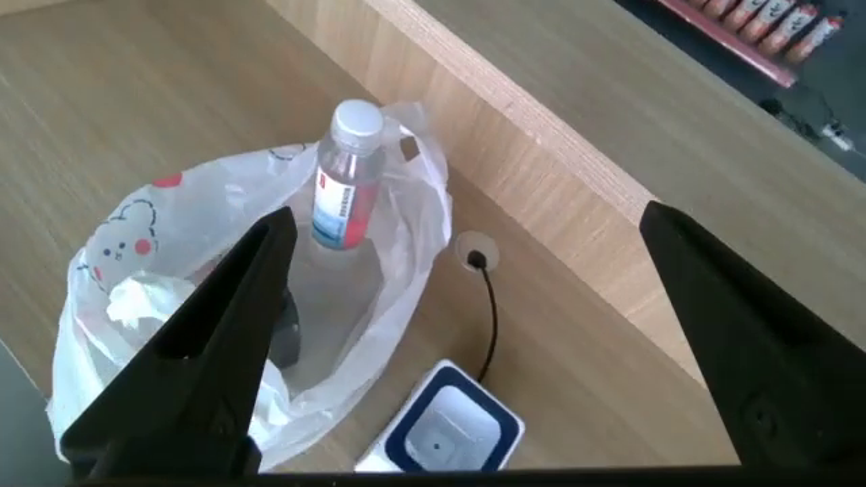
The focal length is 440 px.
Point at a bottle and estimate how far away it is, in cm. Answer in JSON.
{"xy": [349, 153], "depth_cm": 34.7}
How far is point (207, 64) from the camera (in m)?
0.575
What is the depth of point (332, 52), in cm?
62.2
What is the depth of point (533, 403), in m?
0.471
